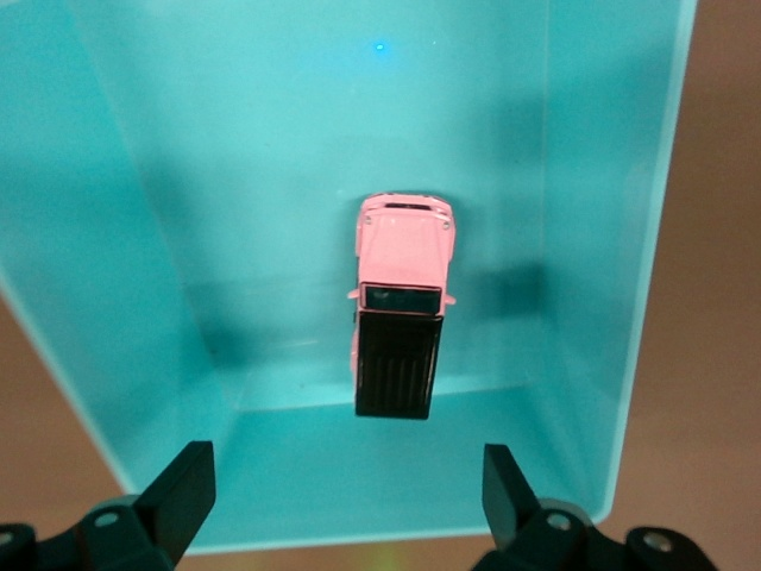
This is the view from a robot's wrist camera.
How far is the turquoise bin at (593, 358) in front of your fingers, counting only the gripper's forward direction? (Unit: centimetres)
5.3
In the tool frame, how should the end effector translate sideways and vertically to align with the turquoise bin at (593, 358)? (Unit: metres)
right: 0.110; up: 0.020
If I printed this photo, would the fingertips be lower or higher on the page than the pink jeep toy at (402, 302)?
Lower
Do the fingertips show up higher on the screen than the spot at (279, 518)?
Yep
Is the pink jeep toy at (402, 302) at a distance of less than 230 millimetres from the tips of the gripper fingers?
Yep
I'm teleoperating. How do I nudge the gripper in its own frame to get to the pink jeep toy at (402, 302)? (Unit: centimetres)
right: 2.1; up: 4.3; forward: 7.9
